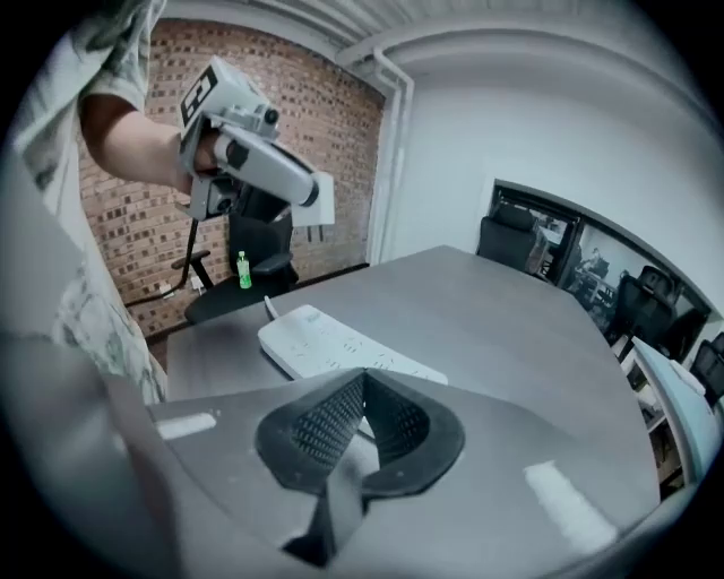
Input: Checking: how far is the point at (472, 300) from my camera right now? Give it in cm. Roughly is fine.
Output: 37 centimetres.
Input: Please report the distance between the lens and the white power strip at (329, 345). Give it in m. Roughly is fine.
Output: 0.18 metres.
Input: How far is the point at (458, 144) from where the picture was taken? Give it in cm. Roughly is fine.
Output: 116 centimetres.
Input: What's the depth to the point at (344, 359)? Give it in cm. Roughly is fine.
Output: 16 centimetres.
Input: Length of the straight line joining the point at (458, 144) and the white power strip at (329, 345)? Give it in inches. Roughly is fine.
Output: 75 inches.
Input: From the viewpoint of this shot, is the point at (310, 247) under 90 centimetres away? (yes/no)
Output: No.
